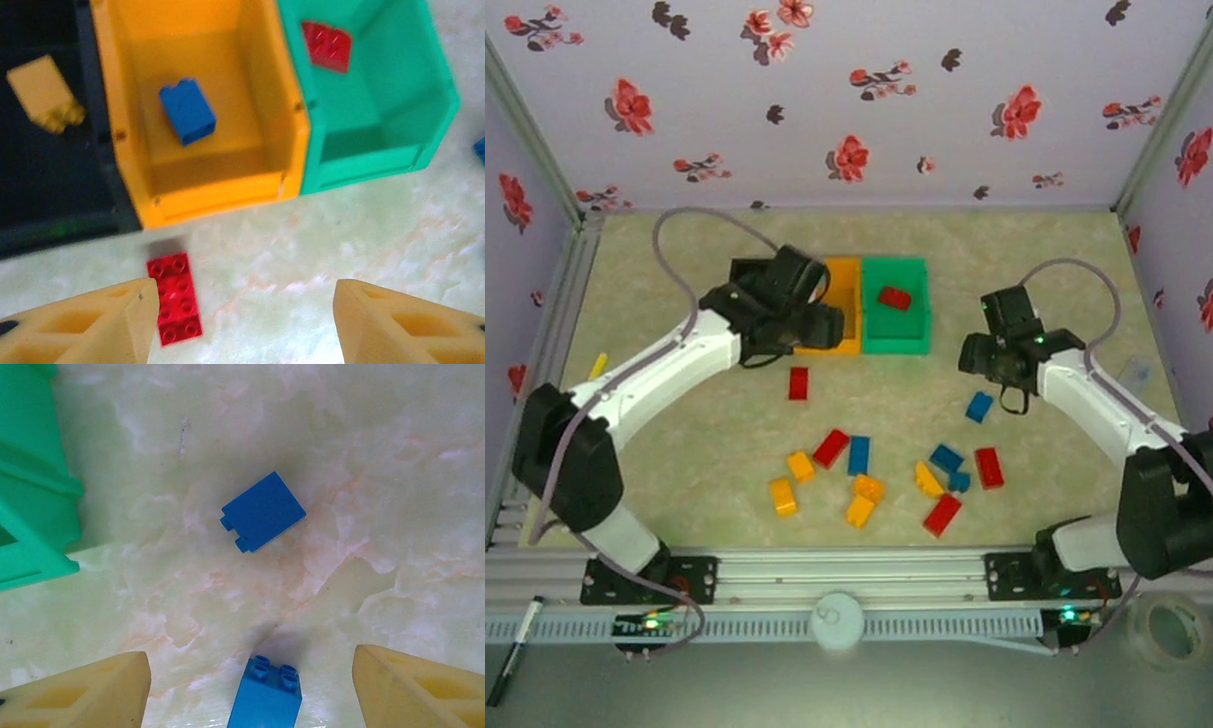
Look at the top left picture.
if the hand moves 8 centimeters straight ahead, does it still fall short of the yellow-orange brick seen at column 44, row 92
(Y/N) Y.
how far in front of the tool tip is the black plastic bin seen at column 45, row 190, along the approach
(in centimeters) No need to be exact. 13 centimeters.
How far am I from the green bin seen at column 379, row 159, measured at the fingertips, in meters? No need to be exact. 0.19 meters.
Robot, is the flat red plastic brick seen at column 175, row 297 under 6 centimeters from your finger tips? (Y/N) N.
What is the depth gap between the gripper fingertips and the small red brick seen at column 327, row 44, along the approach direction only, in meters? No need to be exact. 0.23 meters.
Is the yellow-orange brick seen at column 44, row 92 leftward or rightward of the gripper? Left.
